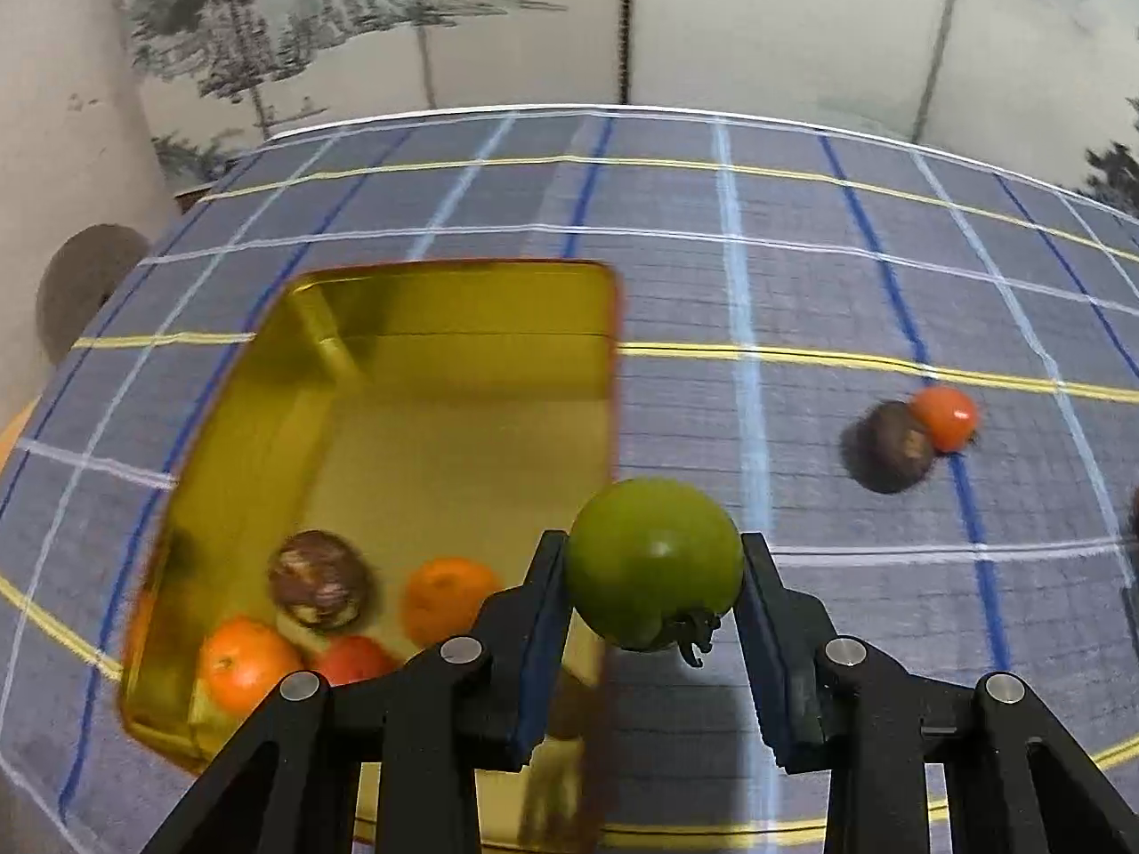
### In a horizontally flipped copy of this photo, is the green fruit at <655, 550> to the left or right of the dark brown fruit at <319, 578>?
left

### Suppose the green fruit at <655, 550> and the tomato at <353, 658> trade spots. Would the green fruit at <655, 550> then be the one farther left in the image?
yes

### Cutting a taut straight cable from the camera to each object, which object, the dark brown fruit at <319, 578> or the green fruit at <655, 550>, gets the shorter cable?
the green fruit

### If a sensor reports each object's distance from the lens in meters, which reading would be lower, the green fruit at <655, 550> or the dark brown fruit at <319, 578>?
the green fruit

